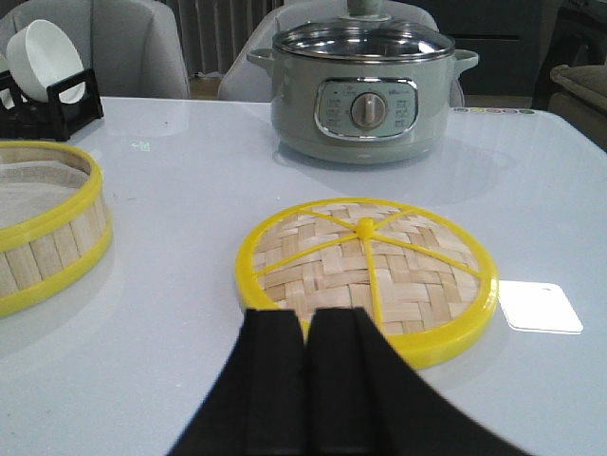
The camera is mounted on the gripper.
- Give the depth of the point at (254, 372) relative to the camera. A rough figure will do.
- About 9 centimetres.
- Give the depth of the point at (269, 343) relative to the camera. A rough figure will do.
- About 10 centimetres.
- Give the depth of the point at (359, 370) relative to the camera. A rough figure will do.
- About 9 centimetres.
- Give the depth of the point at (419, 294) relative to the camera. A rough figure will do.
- About 35 centimetres.
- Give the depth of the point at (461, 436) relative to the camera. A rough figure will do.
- About 7 centimetres.
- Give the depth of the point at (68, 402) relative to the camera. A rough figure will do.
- About 29 centimetres.
